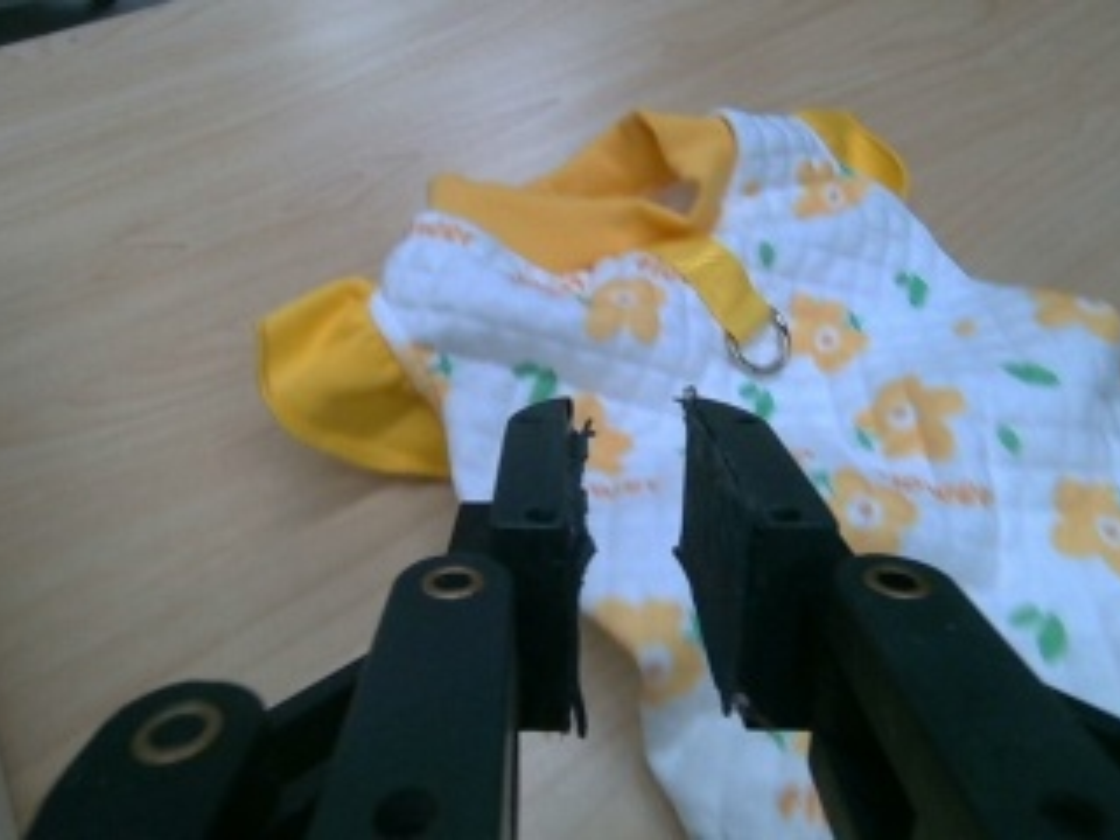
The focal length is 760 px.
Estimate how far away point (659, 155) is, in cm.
27.0
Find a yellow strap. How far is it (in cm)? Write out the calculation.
Location: (698, 257)
Opposite edges: (681, 241), (763, 328)
Apparent size = sqrt((763 - 681)^2 + (328 - 241)^2) = 120 px
Real size ≈ 3.8 cm
Depth = focal length * real size / apparent size = 760 * 3.8 / 120 = 24.1 cm
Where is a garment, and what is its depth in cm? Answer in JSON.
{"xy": [572, 288], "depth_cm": 22.5}
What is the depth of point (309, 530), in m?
0.212
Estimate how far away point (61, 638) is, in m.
0.193
